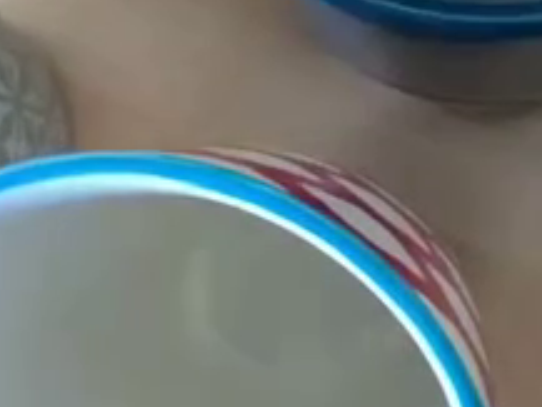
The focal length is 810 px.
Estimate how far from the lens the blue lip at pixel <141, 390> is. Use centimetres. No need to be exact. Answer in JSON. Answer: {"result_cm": 15}
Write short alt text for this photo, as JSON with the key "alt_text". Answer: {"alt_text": "Blurry close-up of a round, bowl-like item with a patterned outside, with parts of two other items on a tan surface behind it"}
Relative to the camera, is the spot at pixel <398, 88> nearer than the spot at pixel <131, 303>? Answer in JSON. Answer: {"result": false}
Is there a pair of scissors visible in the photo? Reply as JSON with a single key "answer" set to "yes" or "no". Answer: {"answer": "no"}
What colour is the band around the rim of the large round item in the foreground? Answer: Bright blue
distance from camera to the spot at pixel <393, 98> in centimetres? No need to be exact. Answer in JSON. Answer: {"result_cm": 19}
